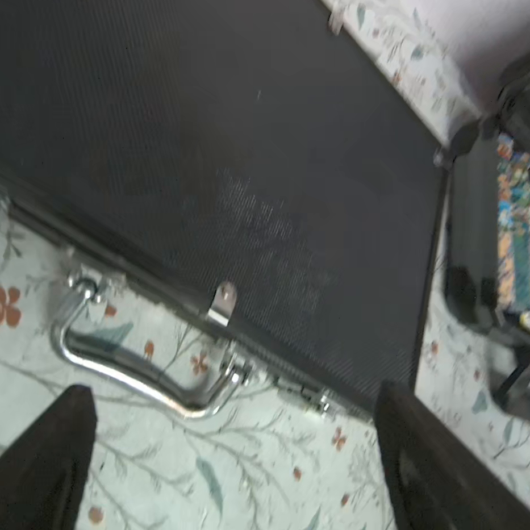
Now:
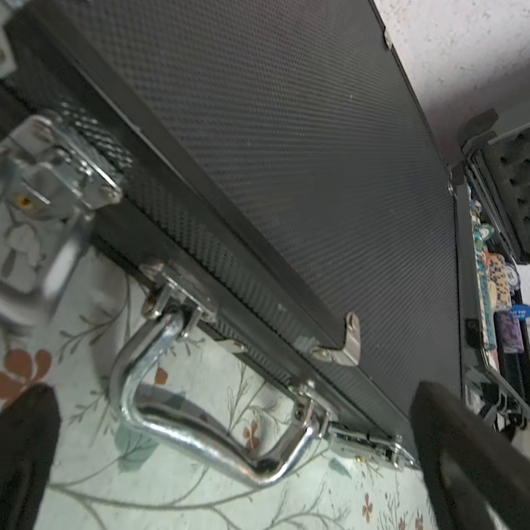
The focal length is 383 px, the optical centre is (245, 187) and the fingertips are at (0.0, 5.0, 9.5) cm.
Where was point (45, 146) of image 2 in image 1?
out of view
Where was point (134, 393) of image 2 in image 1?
[63, 339]
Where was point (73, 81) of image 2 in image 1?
out of view
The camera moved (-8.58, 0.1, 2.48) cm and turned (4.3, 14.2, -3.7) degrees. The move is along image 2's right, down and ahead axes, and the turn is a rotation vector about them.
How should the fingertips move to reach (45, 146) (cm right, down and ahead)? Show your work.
Match in image 1: out of view, so can't triangulate
Estimated depth ≈ 8.5 cm
Right of the camera = (x − centre x) × depth ÷ focal length = (45 − 245) × 8.5 ÷ 383 = -4.4 cm
Down from the camera = (y − centre y) × depth ÷ focal length = (146 − 187) × 8.5 ÷ 383 = -0.9 cm
From the fingertips = (right, down, depth) − fingertips = (-4.4, -0.9, 8.5) − (0.0, 5.0, 9.5) = (-4.4, -5.9, -1.0) cm
Between the fingers? no
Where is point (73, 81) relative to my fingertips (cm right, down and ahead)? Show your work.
Match in image 1: out of view, so can't triangulate
Estimated depth ≈ 7.9 cm
Right of the camera = (x − centre x) × depth ÷ focal length = (73 − 245) × 7.9 ÷ 383 = -3.5 cm
Down from the camera = (y − centre y) × depth ÷ focal length = (81 − 187) × 7.9 ÷ 383 = -2.2 cm
From the fingertips = (right, down, depth) − fingertips = (-3.5, -2.2, 7.9) − (0.0, 5.0, 9.5) = (-3.5, -7.2, -1.6) cm
Between the fingers? no
